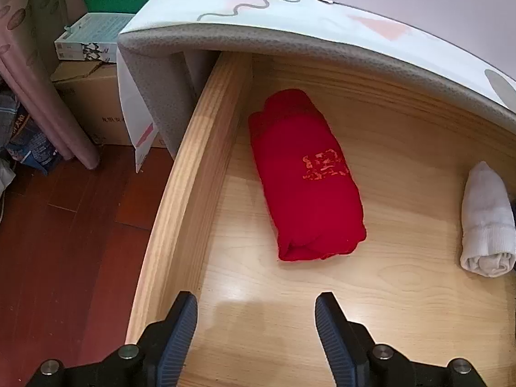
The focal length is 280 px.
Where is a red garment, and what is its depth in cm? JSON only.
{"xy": [311, 192], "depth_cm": 17.5}
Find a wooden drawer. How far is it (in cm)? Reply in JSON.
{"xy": [255, 383], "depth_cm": 18.0}
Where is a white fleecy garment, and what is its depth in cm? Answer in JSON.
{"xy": [488, 223], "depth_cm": 17.5}
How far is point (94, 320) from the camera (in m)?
0.511
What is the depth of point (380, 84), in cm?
22.9
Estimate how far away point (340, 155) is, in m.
0.185
